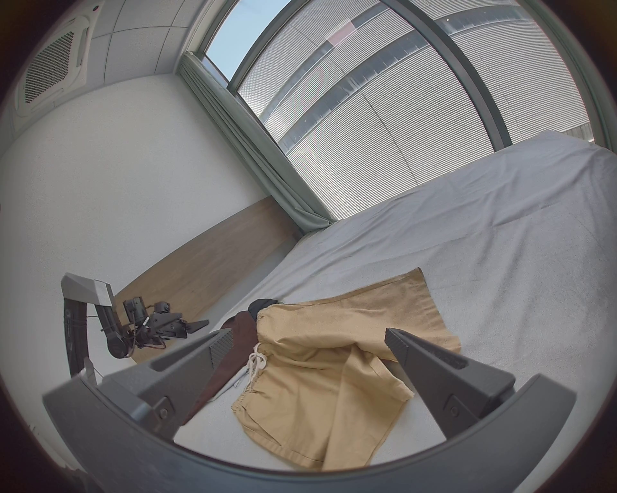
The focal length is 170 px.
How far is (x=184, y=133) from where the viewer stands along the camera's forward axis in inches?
39.78

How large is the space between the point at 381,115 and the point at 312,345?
4.037 ft

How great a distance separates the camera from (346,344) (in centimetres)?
21.3

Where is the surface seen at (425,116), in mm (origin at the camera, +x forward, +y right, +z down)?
(693, 706, -780)

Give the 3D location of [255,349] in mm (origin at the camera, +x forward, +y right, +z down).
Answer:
(380, -134, 267)

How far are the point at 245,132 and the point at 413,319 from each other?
154.4 cm

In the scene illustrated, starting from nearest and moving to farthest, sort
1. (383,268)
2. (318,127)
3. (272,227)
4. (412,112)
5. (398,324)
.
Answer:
(398,324) → (383,268) → (412,112) → (318,127) → (272,227)

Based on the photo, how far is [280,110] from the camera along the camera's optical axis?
1116 millimetres

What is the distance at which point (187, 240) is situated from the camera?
90.0 cm

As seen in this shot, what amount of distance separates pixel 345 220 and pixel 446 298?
37.97 inches

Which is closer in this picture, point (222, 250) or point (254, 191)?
point (222, 250)

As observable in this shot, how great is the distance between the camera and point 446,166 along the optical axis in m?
0.789

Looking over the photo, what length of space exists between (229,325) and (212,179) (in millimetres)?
1077

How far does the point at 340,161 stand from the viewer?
1105mm

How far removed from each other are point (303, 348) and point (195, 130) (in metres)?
1.736

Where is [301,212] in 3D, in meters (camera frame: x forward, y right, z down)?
(1.295, -0.042, -0.271)

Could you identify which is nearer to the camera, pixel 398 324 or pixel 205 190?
pixel 398 324

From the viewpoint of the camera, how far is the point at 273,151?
3.759 ft

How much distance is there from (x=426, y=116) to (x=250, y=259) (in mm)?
1467

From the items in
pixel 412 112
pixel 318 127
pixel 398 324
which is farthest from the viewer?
pixel 318 127

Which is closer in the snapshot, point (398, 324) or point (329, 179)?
point (398, 324)

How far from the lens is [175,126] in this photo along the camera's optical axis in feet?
3.162

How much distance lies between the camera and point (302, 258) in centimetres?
93.8
